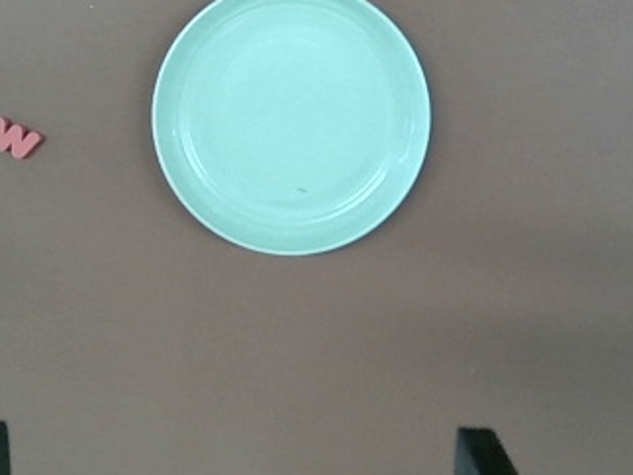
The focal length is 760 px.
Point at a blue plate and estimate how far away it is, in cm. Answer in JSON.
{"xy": [291, 95], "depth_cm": 56.0}
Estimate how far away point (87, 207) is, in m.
0.58
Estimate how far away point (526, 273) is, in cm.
58.3
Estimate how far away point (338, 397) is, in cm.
60.6
